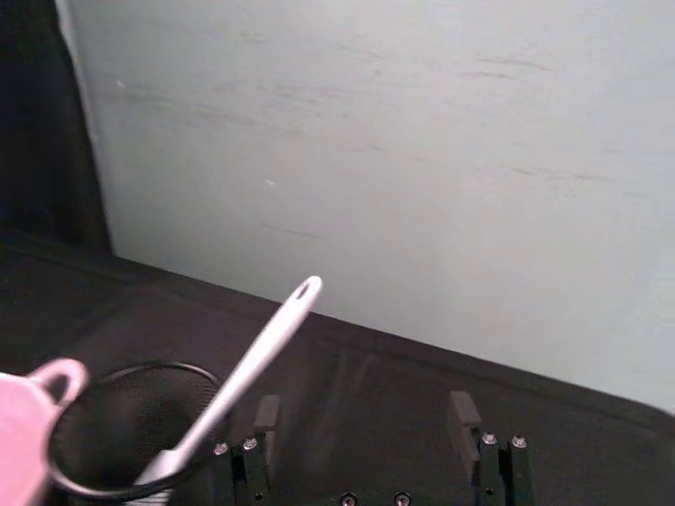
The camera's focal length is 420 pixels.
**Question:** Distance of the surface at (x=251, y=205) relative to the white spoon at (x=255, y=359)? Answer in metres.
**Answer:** approximately 0.645m

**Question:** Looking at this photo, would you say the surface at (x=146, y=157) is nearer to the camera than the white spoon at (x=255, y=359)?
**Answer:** no

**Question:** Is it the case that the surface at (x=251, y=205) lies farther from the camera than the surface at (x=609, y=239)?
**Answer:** yes

